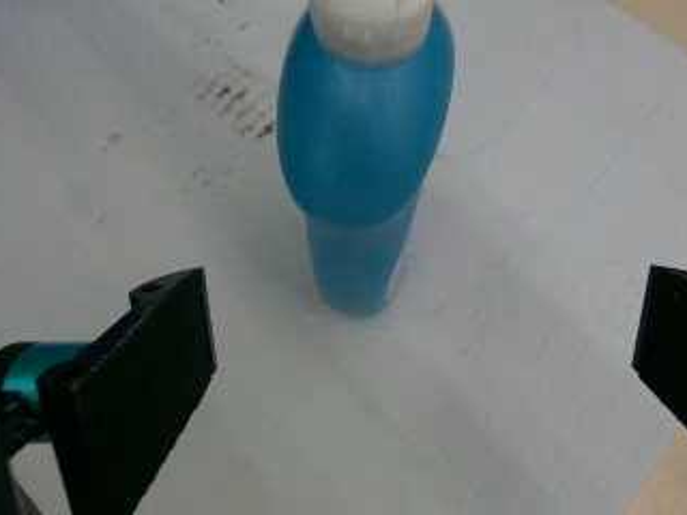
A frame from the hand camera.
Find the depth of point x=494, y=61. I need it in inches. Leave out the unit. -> 13.3
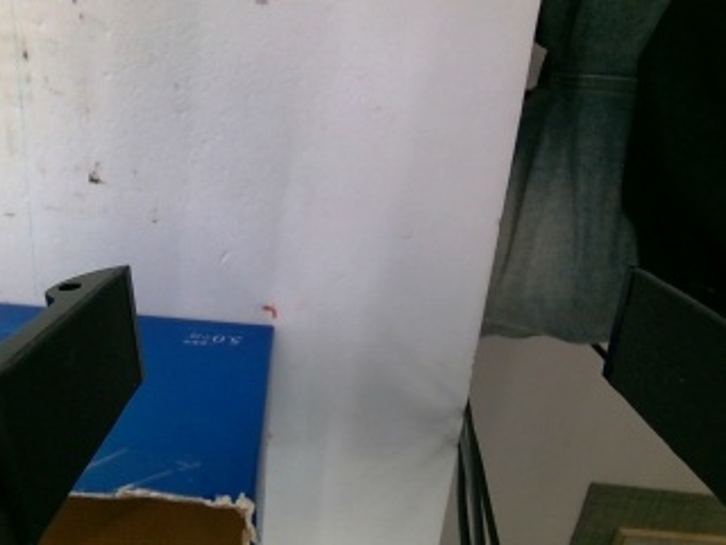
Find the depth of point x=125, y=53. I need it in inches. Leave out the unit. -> 10.8
